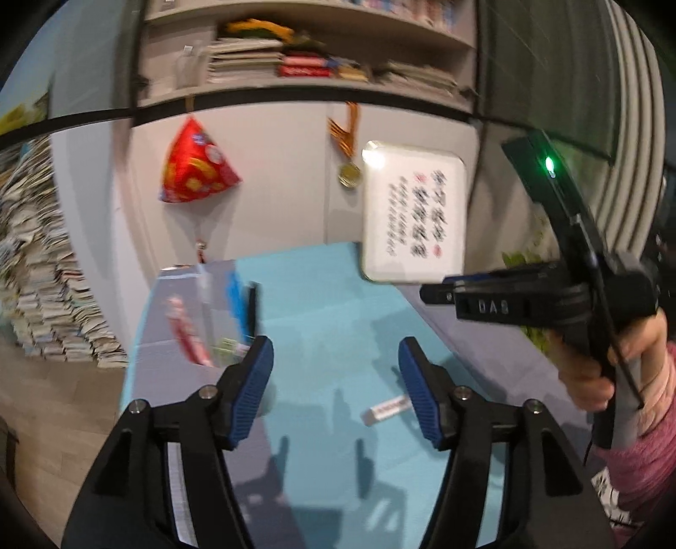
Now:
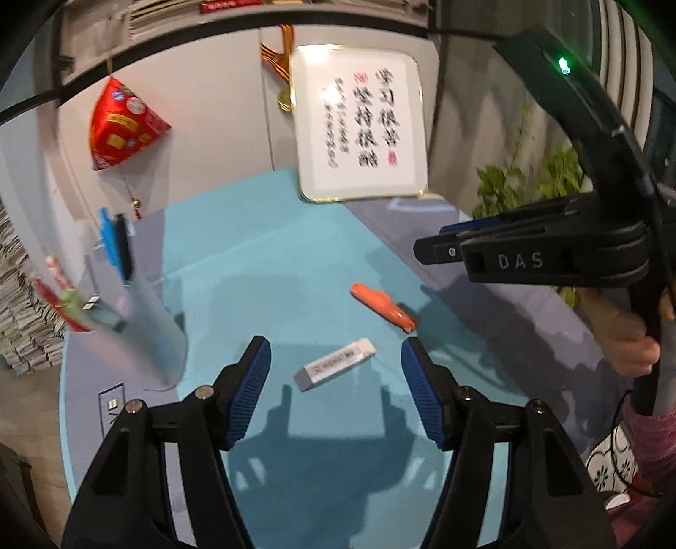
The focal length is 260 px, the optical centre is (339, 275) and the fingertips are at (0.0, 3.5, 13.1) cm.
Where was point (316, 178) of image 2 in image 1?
[376, 262]
